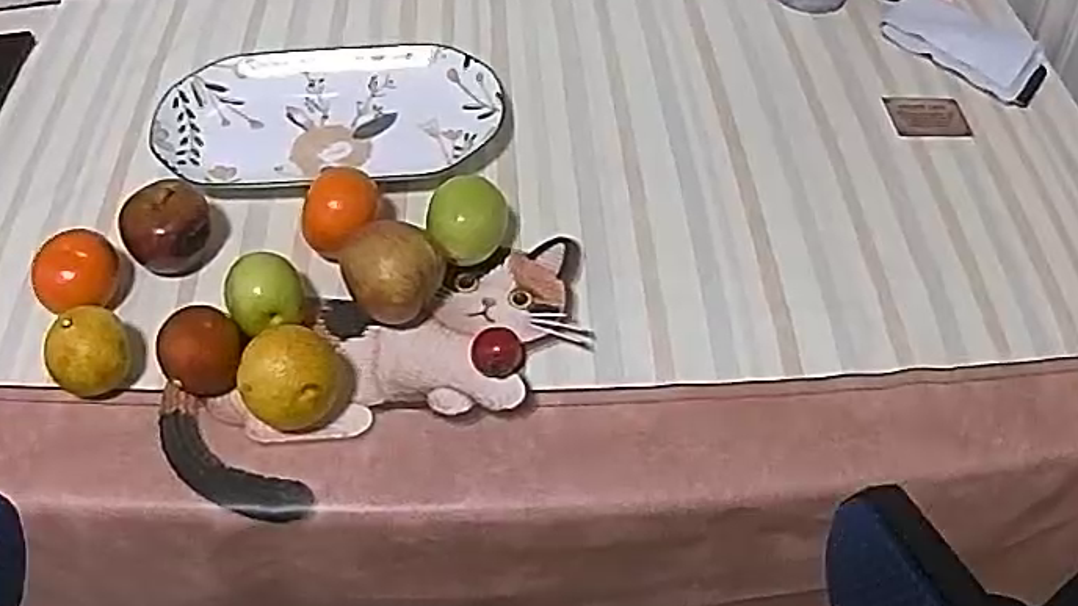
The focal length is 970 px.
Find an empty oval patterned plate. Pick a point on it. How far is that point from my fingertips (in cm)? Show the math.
Where the fingertips would meet: at (433, 481), depth ≈ 12.9 cm
Empty oval patterned plate: at (332, 116), depth ≈ 76.8 cm
Ahead = object depth - fingertip depth = 76.8 - 12.9 = 63.9 cm
Right of the fingertips ≈ -7.4 cm
Down from the fingertips ≈ -11.5 cm
Straight-line distance = sqrt(ahead^2 + right^2 + down^2) = sqrt(63.9^2 + (-7.4)^2 + (-11.5)^2) = 65.3 cm
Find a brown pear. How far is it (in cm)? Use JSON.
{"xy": [392, 273], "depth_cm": 59.9}
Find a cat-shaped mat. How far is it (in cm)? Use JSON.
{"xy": [416, 365], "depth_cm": 61.0}
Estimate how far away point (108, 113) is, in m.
0.804
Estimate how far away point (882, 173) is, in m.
0.697
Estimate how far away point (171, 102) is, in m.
0.765
